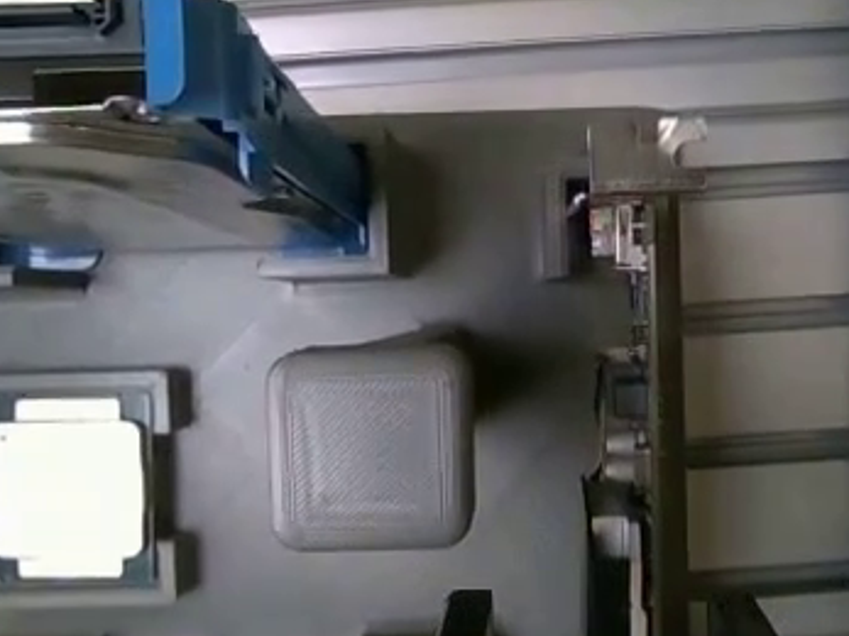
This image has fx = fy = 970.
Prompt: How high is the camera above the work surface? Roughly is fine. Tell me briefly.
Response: It's 28 centimeters up.

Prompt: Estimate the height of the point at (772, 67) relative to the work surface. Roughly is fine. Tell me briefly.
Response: Its height is 0 centimeters.

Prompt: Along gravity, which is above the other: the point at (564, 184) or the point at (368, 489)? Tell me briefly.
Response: The point at (368, 489) is higher.

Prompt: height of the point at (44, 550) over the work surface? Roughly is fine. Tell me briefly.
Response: Its height is 2 centimeters.

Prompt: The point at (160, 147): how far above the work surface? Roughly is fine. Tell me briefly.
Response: It's 14 centimeters up.

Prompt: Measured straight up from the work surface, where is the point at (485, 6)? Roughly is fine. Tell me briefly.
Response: It's 0 centimeters up.

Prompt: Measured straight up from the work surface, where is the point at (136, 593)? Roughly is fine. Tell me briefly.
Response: Its height is 2 centimeters.

